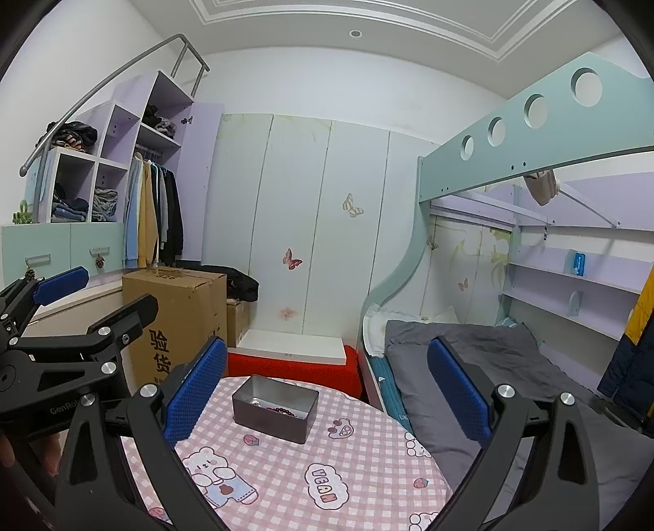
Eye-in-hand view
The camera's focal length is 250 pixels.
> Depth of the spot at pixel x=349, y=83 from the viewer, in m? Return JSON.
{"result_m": 1.45}
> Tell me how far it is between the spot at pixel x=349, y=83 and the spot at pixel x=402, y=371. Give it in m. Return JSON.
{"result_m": 1.83}
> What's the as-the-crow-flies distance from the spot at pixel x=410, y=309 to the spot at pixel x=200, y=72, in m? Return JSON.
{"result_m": 2.30}
